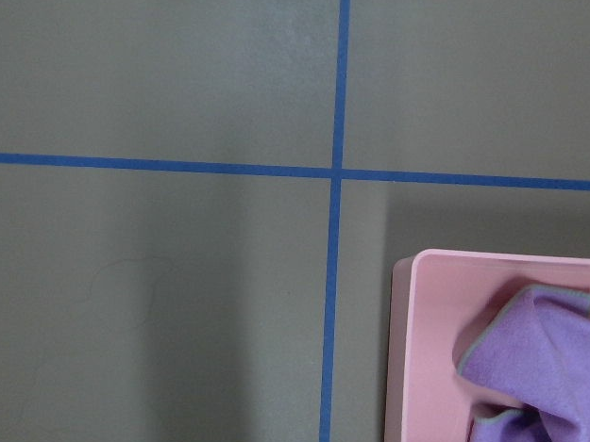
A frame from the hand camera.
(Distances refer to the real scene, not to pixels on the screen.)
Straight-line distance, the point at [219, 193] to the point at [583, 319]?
14.1 inches.
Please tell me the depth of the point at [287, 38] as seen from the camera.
17.2 inches.
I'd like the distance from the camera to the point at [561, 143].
17.0 inches.
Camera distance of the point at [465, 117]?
17.0 inches.
